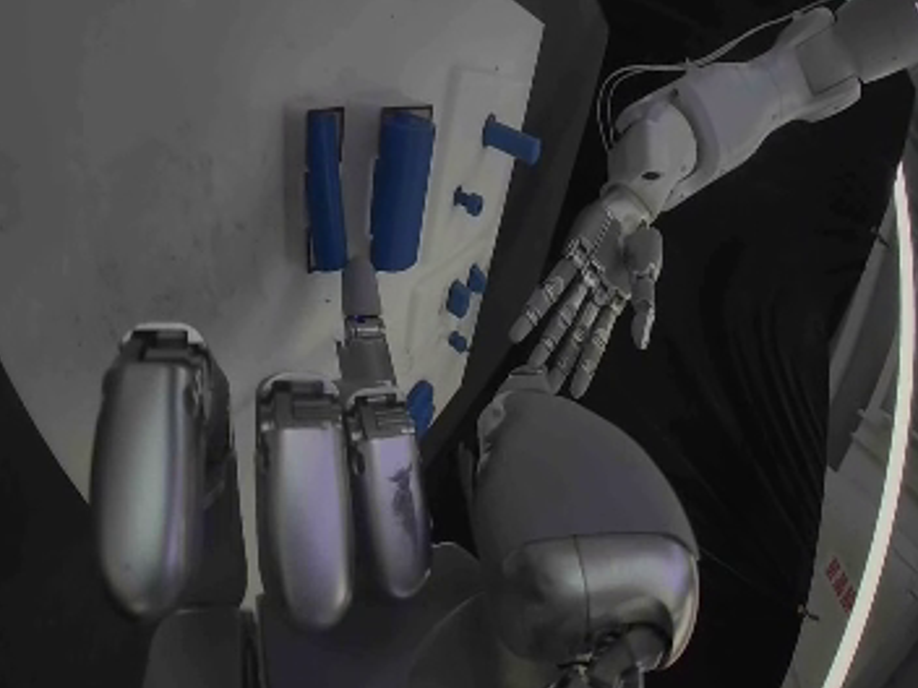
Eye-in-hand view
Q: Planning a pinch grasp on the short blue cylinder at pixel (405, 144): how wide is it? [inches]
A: 1.0
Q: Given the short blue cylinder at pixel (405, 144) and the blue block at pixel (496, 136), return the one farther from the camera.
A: blue block
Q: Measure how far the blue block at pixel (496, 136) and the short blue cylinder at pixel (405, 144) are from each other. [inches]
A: 4.7
